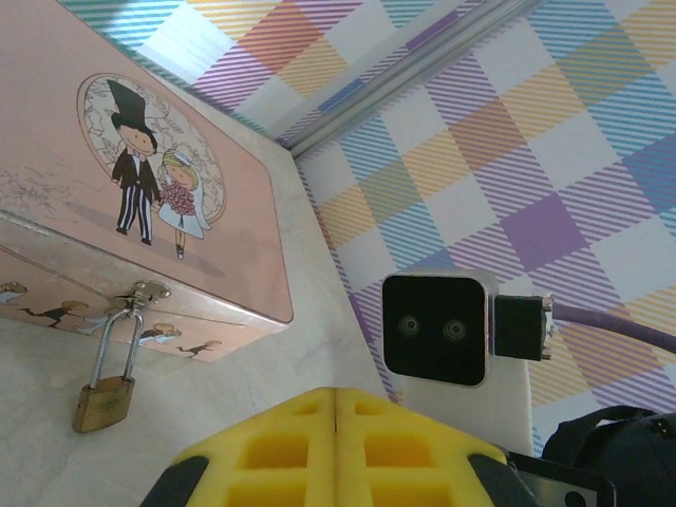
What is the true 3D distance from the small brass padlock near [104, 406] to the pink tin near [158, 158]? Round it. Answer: 16 cm
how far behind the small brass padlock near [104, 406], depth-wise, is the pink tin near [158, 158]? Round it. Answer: 4 cm
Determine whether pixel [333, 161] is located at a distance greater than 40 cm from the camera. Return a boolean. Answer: true
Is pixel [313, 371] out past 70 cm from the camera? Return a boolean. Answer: false
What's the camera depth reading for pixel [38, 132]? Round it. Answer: 20 cm
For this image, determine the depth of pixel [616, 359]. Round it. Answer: 55 cm
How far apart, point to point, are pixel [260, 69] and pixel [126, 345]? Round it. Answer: 45 cm
